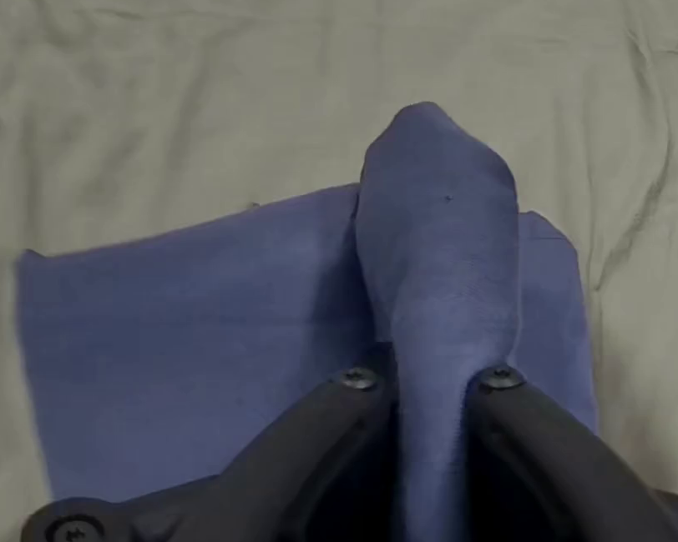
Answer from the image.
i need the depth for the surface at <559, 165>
It's about 27.5 centimetres away.
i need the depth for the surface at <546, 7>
It's about 32.9 centimetres away.
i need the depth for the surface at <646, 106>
It's about 30.8 centimetres away.
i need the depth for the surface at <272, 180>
It's about 24.5 centimetres away.
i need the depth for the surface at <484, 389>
It's about 9.2 centimetres away.
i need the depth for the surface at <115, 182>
It's about 23.0 centimetres away.
